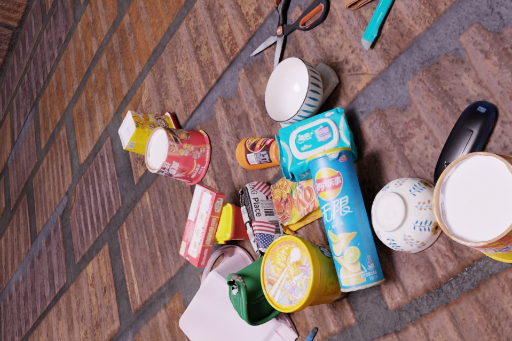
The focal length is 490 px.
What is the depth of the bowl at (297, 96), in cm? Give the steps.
Edges: (289, 57), (289, 124)
True size across the line of sight ≈ 12.0 cm
Size in pixels = 124 - 57 = 67 px
Distance = focal length · true size / size in pixels = 490 · 12.0 / 67 = 87.8 cm
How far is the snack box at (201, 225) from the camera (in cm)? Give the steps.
Edges: (211, 188), (191, 264)
True size across the line of sight ≈ 15.6 cm
Size in pixels = √((211 - 191)² + (264 - 188)²) = 79 px
Distance = focal length · true size / size in pixels = 490 · 15.6 / 79 = 96.8 cm
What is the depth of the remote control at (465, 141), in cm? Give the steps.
Edges: (477, 101), (436, 182)
True size across the line of sight ≈ 12.6 cm
Size in pixels = √((477 - 436)² + (182 - 101)²) = 91 px
Distance = focal length · true size / size in pixels = 490 · 12.6 / 91 = 67.8 cm
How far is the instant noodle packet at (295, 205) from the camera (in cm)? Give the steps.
Edges: (282, 177), (296, 230)
True size across the line of sight ≈ 9.9 cm
Size in pixels = √((296 - 282)² + (230 - 177)²) = 55 px
Distance = focal length · true size / size in pixels = 490 · 9.9 / 55 = 88.2 cm
